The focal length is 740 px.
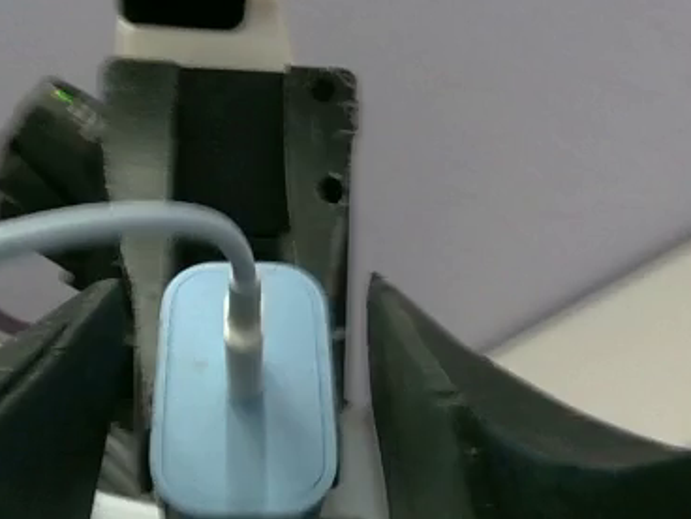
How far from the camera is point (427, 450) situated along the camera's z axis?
0.309ft

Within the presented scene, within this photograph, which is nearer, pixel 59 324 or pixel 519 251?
pixel 59 324

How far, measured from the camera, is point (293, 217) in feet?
0.622

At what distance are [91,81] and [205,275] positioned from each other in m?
0.517

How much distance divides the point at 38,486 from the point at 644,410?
0.586m

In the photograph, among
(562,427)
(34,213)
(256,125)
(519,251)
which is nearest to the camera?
(562,427)

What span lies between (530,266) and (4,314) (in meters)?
0.486

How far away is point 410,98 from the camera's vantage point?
0.631m

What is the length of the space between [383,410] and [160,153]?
0.345 ft

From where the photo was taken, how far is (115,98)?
205mm

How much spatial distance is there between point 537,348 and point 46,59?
0.517 meters

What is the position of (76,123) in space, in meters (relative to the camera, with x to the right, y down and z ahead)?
(-0.108, -0.054, 0.283)

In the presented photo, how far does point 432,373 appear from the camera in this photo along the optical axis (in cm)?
9.8

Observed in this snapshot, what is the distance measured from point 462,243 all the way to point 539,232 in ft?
0.233

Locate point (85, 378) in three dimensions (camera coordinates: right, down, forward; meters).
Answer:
(-0.043, 0.020, 0.120)

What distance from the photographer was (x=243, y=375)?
111mm

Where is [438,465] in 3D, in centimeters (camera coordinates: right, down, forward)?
(1.0, 2.4, 8.8)

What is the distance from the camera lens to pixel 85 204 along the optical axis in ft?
0.919

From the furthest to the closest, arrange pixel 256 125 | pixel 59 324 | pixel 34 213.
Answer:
pixel 34 213 → pixel 256 125 → pixel 59 324

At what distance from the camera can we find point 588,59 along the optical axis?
63.0 centimetres

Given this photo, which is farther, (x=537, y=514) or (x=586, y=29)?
(x=586, y=29)

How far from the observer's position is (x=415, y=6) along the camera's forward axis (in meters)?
0.595
